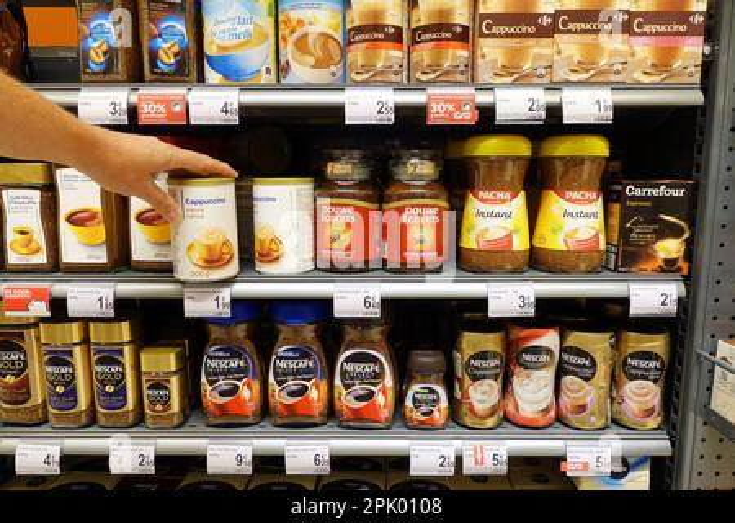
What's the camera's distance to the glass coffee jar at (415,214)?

Depth: 1038 mm.

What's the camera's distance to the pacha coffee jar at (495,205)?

Depth: 1042 mm.

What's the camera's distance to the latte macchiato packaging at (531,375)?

Depth: 1090 mm.

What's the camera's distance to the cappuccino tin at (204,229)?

Depth: 999 mm.

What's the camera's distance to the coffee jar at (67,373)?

Depth: 1086 mm.

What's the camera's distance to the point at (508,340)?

Depth: 1109 mm.

